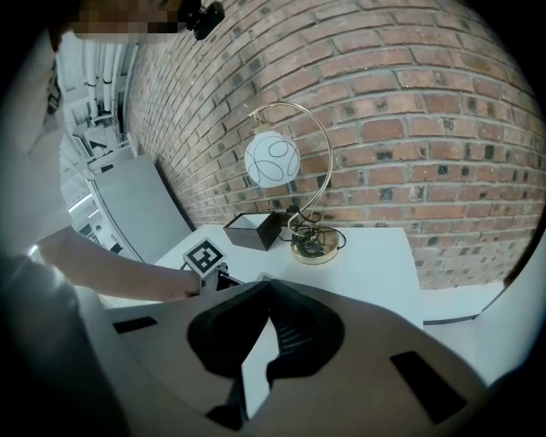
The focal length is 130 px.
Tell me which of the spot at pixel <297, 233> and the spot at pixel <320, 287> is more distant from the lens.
Probably the spot at pixel <297, 233>.

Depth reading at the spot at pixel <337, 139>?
That's 28.6 cm.

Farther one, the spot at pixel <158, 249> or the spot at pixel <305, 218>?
The spot at pixel <158, 249>, it's more distant.

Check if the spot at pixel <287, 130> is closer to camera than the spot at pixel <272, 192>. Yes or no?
Yes.

